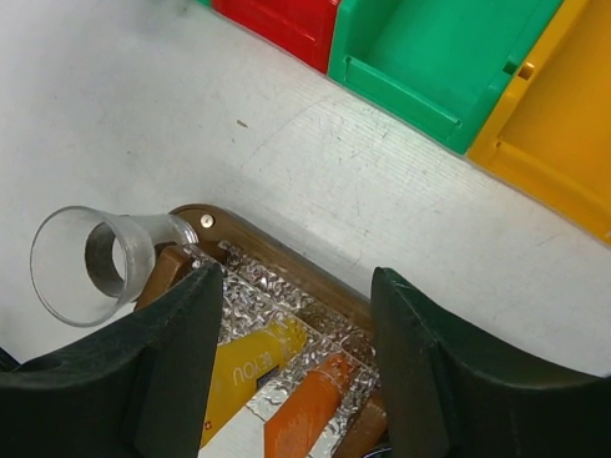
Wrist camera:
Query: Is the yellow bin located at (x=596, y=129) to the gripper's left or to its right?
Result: right
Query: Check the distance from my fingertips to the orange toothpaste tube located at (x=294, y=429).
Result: 137 mm
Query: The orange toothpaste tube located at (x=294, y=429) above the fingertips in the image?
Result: no
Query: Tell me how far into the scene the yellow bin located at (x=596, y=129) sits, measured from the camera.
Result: 343 mm
